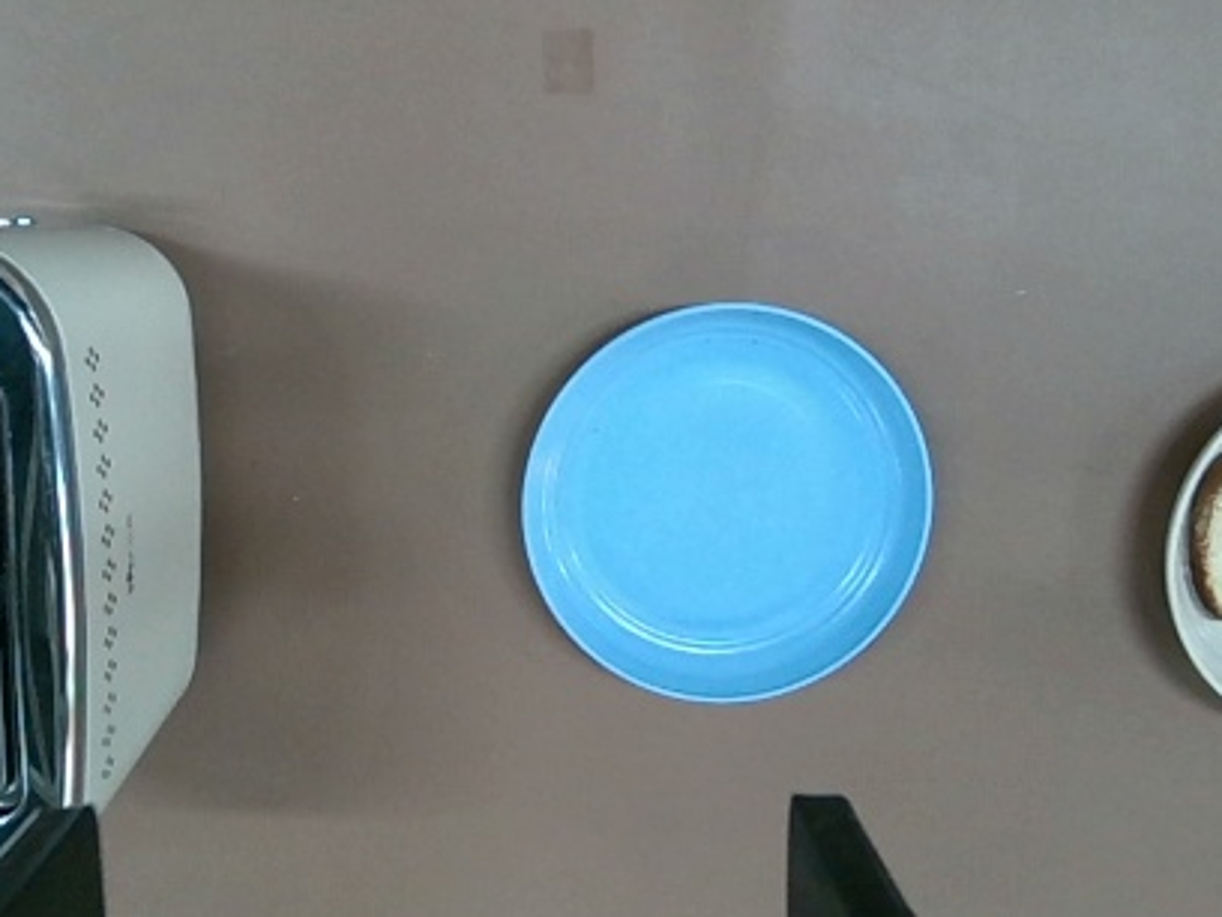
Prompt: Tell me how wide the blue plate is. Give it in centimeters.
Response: Best guess: 19.7 centimeters.

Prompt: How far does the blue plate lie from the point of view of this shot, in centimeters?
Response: I'd estimate 57.4 centimeters.

